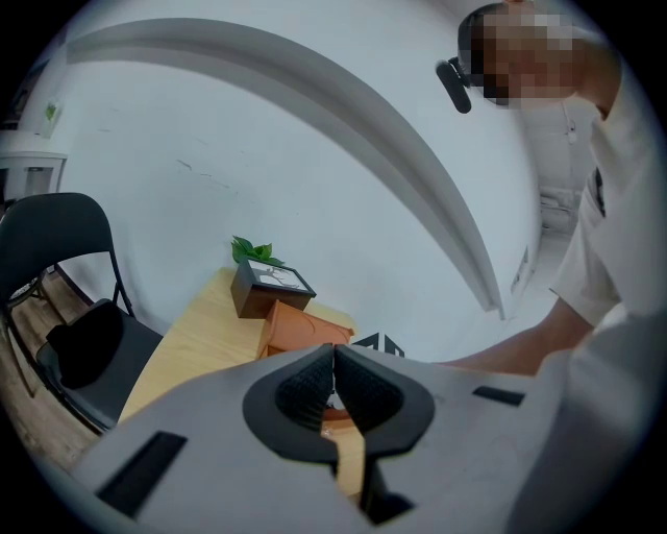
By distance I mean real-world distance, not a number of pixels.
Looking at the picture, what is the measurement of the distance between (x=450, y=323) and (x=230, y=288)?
1685mm

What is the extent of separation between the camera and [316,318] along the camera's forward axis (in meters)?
0.428

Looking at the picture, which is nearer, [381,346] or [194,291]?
[381,346]

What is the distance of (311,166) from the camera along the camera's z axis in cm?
51.0

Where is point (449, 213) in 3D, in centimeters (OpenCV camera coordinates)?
(64.4, -29.9, 73.5)

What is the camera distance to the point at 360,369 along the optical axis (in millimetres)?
78

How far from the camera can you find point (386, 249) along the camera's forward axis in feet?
2.370

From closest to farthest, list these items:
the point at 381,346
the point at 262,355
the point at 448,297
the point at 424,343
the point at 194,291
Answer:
the point at 381,346 → the point at 262,355 → the point at 194,291 → the point at 448,297 → the point at 424,343

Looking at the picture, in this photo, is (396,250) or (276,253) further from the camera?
(396,250)

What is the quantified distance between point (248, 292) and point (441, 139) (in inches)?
32.55

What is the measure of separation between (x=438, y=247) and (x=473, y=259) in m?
0.509

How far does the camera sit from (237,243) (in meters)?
0.515

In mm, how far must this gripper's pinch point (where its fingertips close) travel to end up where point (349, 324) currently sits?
630

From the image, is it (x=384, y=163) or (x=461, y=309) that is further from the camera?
(x=461, y=309)

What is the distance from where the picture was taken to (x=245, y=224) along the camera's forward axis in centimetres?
51.7

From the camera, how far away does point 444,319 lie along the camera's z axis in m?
1.153

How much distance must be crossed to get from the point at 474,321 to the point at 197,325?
2399 mm

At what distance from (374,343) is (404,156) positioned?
738mm

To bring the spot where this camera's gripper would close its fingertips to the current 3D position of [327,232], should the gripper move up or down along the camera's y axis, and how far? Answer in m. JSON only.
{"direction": "up", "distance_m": 0.192}

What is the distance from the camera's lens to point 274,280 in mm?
414

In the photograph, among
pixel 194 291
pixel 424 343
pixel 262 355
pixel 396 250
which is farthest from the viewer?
pixel 424 343

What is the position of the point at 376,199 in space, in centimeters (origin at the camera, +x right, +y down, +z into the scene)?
(18.1, -28.5, 62.3)

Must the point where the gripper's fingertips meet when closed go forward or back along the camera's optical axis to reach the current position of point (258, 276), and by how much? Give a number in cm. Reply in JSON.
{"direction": "forward", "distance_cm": 26.6}

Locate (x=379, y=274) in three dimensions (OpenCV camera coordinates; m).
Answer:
(0.229, 0.039, 0.763)

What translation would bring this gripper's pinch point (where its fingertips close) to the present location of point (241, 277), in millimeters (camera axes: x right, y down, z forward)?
(-253, -24, 271)

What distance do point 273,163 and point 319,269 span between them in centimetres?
44.5

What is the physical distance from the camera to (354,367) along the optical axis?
3.23 inches
